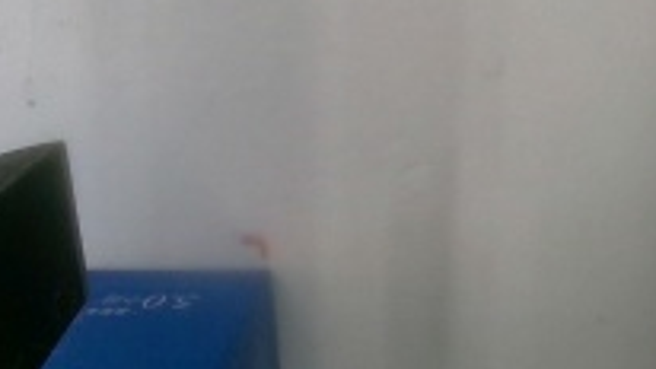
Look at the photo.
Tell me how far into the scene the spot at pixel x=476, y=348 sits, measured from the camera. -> 25.0 cm
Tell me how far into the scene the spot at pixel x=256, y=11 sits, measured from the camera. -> 22.5 cm
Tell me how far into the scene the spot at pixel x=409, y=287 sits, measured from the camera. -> 24.6 cm
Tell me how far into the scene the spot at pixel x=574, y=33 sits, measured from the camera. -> 21.5 cm
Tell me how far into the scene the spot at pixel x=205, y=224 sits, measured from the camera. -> 24.8 cm
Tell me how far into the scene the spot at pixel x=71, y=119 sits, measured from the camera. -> 24.3 cm
